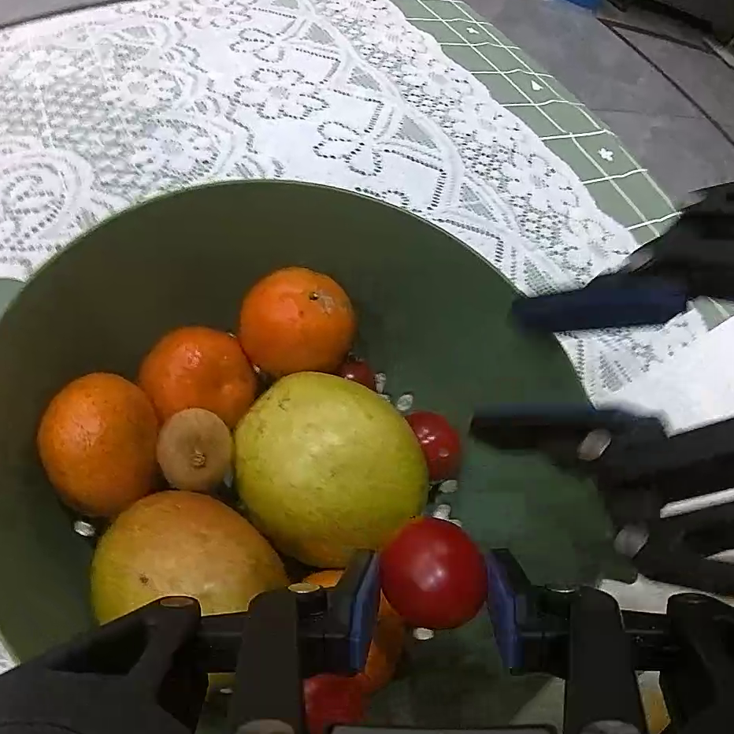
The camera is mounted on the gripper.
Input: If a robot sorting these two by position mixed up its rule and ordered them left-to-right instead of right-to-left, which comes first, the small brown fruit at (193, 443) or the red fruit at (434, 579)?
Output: the small brown fruit
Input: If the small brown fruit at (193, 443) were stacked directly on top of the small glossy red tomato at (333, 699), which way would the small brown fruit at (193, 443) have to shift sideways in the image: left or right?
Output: right
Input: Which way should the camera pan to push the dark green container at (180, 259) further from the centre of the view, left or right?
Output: right
